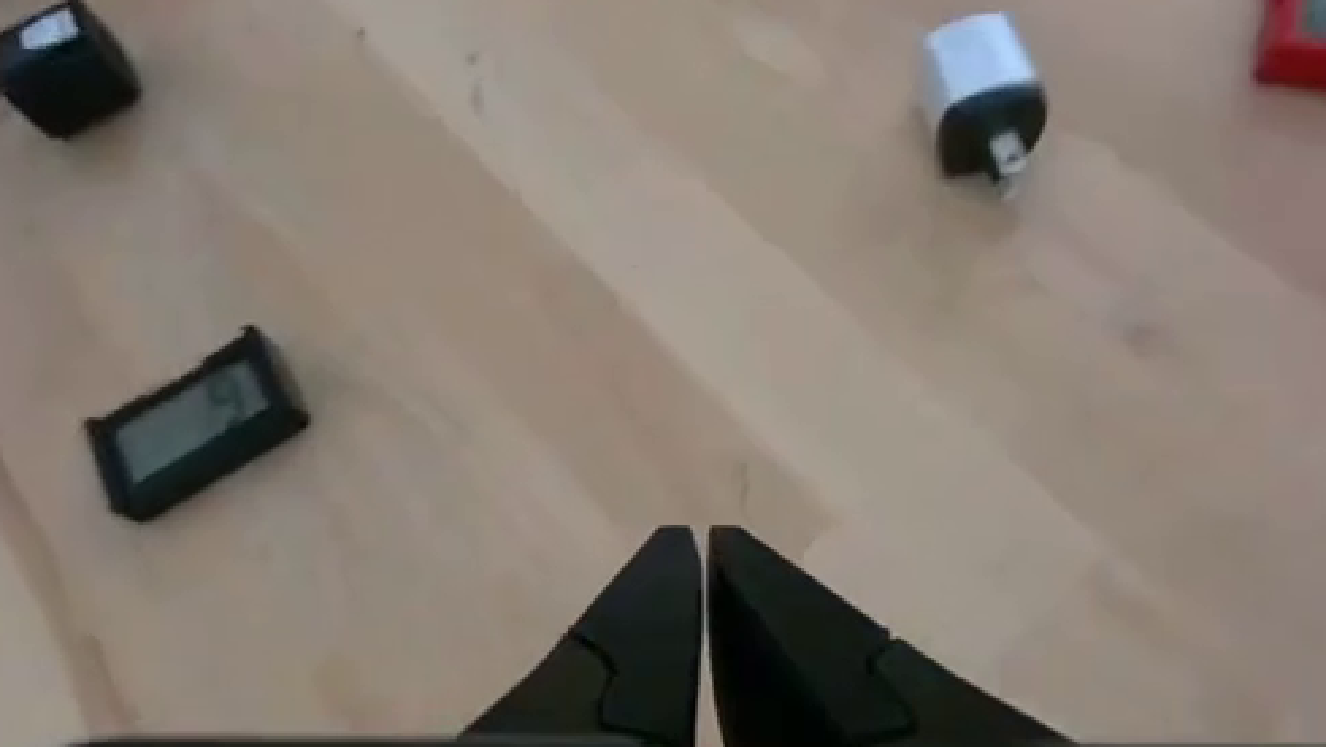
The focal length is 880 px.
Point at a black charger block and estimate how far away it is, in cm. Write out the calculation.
Location: (63, 77)
Edges: (9, 99), (116, 41)
Size in the image = √((116 - 9)² + (99 - 41)²) = 122 px
Actual size ≈ 4.3 cm
Depth = focal length · actual size / size in the image = 880 · 4.3 / 122 = 31.0 cm
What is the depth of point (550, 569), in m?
0.247
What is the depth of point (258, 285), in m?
0.299
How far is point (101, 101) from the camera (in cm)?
33.1
